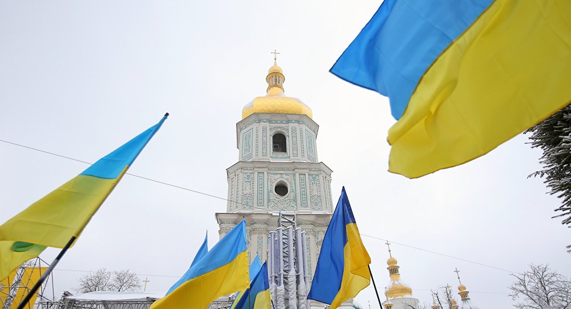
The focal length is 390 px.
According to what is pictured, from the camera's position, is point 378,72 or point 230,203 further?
point 230,203

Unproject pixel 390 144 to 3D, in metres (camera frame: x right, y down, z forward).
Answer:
(0.98, -0.10, 3.69)

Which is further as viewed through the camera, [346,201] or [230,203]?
[230,203]

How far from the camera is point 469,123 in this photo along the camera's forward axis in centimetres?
348

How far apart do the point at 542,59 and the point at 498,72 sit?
1.09 feet

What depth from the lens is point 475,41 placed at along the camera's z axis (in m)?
3.58

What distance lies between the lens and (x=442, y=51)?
374 cm

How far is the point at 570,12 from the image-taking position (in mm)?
3178

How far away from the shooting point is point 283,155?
25.3 meters

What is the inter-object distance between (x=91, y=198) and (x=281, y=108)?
21873mm

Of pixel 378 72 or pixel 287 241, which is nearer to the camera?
pixel 378 72

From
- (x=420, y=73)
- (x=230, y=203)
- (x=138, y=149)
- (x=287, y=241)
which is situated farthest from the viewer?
(x=230, y=203)

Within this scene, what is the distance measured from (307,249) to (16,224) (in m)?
16.7

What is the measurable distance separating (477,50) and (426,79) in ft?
1.60

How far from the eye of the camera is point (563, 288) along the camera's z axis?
21781 millimetres

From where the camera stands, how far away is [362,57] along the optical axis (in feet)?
15.4

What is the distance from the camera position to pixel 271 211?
71.8 ft

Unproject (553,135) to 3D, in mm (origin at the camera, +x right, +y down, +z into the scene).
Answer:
(3996, -290, 5871)

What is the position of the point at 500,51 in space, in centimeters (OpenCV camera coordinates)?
(189, -90, 346)

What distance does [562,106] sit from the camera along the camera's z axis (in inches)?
117

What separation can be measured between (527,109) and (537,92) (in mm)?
160

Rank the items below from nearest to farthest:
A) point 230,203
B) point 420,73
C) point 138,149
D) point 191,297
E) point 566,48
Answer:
point 566,48 → point 420,73 → point 138,149 → point 191,297 → point 230,203

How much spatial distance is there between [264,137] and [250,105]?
10.8 feet
